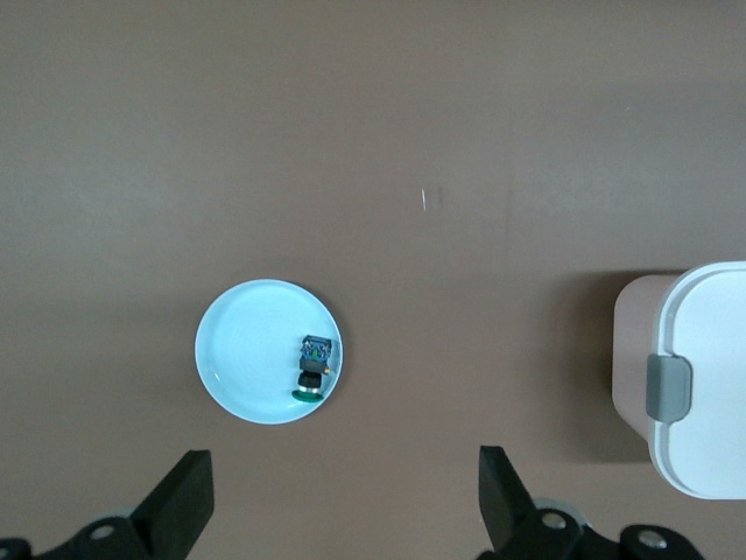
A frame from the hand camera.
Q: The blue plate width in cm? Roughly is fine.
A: 18 centimeters or so.
